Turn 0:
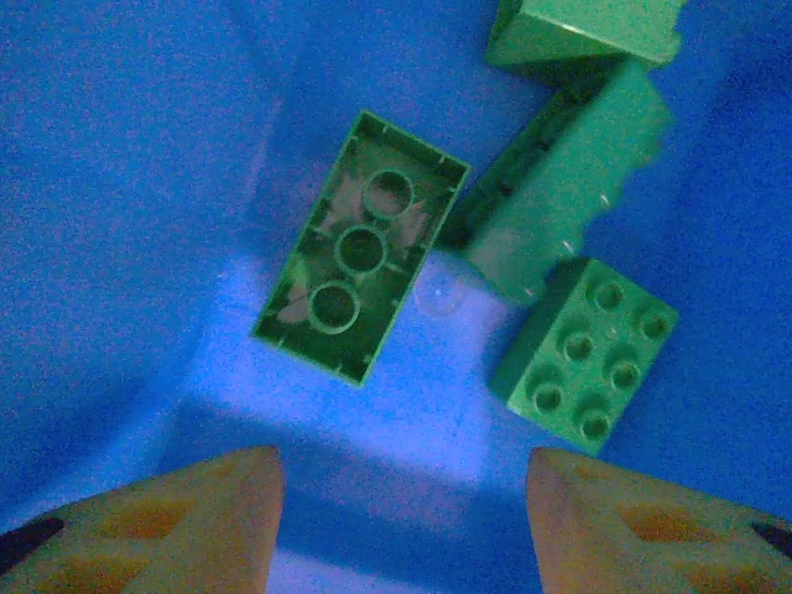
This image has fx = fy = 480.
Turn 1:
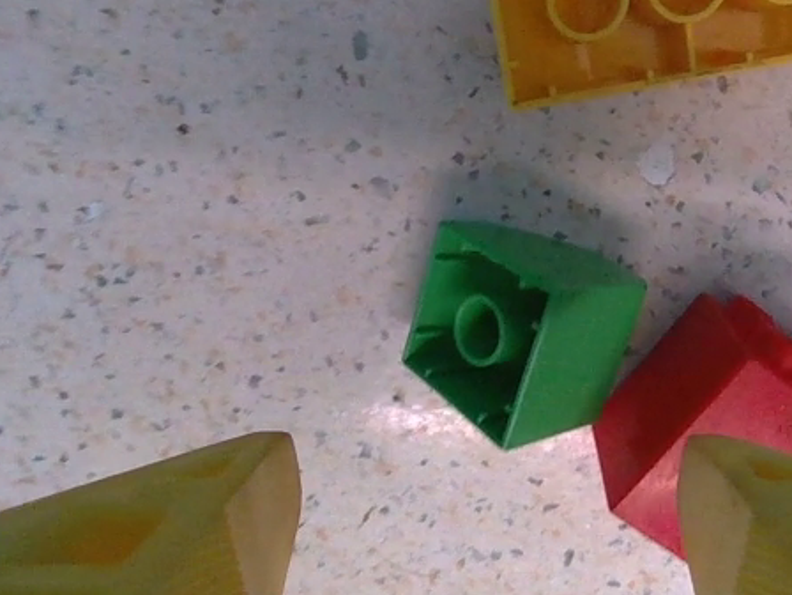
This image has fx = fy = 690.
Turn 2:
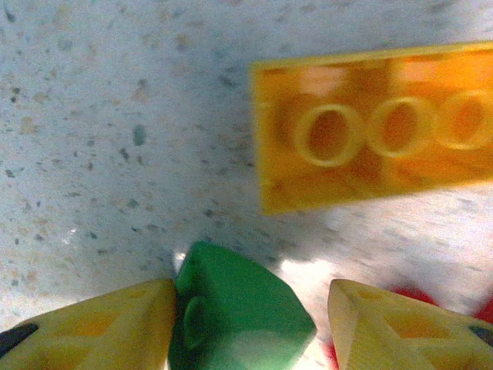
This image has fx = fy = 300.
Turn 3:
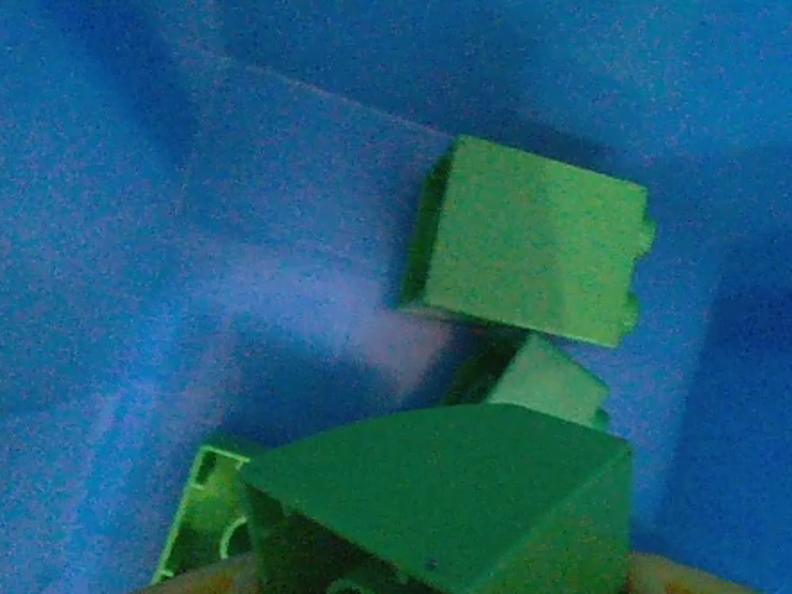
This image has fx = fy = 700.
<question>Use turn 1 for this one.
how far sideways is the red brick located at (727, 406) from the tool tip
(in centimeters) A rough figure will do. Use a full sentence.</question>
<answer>The arm's lateral step to align the jaws with the red brick located at (727, 406) is 4 centimetres to the right.</answer>
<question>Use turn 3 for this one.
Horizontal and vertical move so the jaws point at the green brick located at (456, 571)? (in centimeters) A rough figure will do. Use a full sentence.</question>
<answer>Depth aside, aligning with the green brick located at (456, 571) needs a move of 0 centimetres to the right and 3 centimetres up.</answer>
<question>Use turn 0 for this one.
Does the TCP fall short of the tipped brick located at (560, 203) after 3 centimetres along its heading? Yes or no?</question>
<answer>yes</answer>
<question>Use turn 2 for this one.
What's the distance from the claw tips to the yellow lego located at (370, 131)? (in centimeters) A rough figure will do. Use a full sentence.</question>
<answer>The separation between the fingertips and the yellow lego located at (370, 131) measures 6 centimetres.</answer>
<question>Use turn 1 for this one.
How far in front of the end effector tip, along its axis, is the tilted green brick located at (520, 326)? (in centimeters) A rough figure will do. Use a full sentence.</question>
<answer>The tilted green brick located at (520, 326) lies ahead of the gripper tips, along the gripper axis, by 3 centimetres.</answer>
